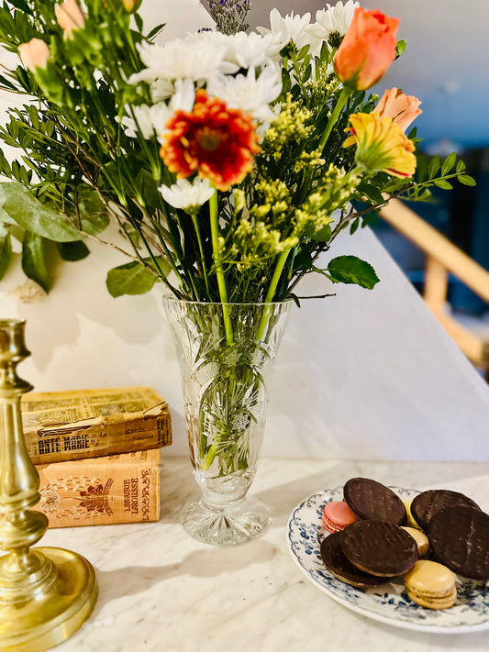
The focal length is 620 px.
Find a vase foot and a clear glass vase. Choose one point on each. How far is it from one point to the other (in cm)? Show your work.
Vase foot: at (226, 522), depth ≈ 63.2 cm
Clear glass vase: at (225, 408), depth ≈ 59.1 cm
Difference across the image ≈ 12.2 cm
Depth difference = 63.2 - 59.1 = 4.1 cm
Total distance = sqrt(difference across the image^2 + depth difference^2) = sqrt(12.2^2 + 4.1^2) = 12.9 cm
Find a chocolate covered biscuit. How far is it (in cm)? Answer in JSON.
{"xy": [379, 547], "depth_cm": 52.6}
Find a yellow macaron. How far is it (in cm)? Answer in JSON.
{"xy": [431, 585], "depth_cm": 50.9}
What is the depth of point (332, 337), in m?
0.802
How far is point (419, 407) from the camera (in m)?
0.815
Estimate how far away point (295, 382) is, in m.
0.809
